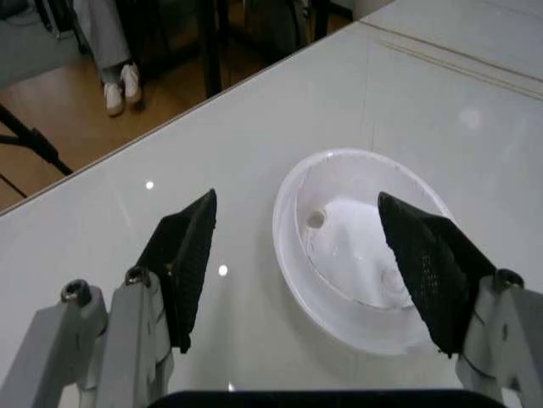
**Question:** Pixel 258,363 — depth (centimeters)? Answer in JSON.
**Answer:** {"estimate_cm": 12}

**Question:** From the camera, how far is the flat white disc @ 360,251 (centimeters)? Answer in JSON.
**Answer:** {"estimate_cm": 15}

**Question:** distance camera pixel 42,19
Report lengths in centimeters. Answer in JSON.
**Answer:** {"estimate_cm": 216}

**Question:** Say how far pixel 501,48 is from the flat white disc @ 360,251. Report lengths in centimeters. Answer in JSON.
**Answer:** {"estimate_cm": 28}

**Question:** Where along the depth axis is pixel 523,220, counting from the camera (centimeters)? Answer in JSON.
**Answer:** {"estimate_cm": 16}

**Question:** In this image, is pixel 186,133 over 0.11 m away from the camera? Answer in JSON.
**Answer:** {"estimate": true}

